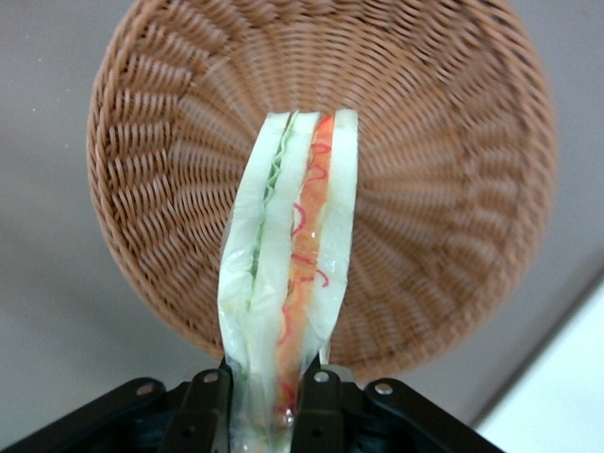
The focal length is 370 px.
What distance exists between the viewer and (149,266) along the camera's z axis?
0.27 metres

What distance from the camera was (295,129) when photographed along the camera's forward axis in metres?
0.17

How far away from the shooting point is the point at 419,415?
97 mm

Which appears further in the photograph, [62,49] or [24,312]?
[24,312]

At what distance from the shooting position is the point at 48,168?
1.007 feet

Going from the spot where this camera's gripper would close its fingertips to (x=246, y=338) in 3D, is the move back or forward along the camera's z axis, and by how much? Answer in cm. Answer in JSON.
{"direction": "back", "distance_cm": 3.4}

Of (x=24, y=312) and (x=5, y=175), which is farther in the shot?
(x=24, y=312)

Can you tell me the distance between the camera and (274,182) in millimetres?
159

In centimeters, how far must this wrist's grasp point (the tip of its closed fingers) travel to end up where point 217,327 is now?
13.4

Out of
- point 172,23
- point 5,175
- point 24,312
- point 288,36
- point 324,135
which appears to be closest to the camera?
point 324,135

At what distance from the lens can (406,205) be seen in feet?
0.88

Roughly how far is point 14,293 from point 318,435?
0.39m

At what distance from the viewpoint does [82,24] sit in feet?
0.89

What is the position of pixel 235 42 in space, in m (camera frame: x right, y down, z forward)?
(-0.047, -0.128, 0.247)

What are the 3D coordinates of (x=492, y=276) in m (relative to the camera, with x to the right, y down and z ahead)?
(0.120, 0.029, 0.233)

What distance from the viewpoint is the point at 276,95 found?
257 mm

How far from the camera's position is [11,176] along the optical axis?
31.3 cm

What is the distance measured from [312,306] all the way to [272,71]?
0.597 ft

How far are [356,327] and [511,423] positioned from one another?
0.17 metres

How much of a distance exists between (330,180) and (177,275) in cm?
17.7

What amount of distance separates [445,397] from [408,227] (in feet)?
0.55

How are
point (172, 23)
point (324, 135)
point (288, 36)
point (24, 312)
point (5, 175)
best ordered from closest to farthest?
point (324, 135), point (172, 23), point (288, 36), point (5, 175), point (24, 312)

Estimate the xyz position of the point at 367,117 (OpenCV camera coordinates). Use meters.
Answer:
(0.044, -0.079, 0.253)

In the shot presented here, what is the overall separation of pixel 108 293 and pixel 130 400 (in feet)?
0.88

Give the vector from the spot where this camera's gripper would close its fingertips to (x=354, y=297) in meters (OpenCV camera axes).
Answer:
(0.052, 0.001, 0.131)

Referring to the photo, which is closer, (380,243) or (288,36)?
(288,36)

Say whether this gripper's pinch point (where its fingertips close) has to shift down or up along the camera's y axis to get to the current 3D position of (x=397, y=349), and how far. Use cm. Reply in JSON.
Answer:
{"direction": "down", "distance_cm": 3.2}
